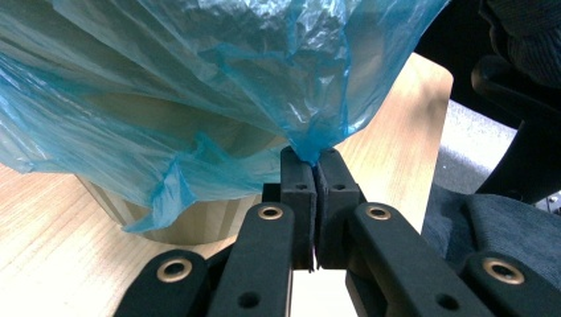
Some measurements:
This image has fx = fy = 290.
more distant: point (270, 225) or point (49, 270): point (49, 270)
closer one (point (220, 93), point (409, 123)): point (220, 93)
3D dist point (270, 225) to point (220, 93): 40 millimeters
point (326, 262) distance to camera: 84 millimeters
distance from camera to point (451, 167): 1246 millimeters
